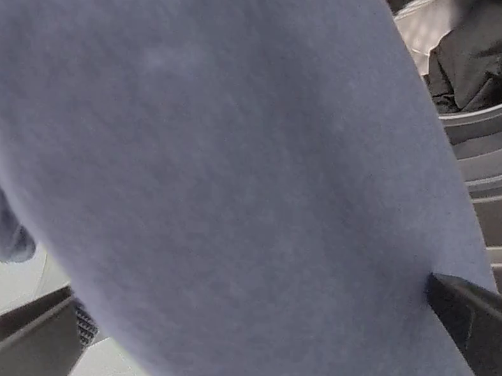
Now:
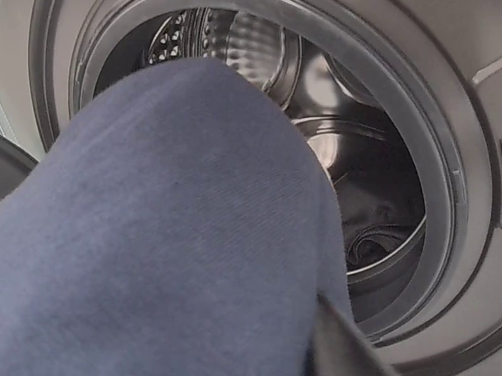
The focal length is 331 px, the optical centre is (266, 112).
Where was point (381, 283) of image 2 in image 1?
out of view
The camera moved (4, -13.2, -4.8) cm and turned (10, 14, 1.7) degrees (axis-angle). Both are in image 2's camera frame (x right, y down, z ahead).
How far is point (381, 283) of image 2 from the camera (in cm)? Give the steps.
In image 1: out of view, so can't triangulate
Depth by eye ≈ 26.5 cm
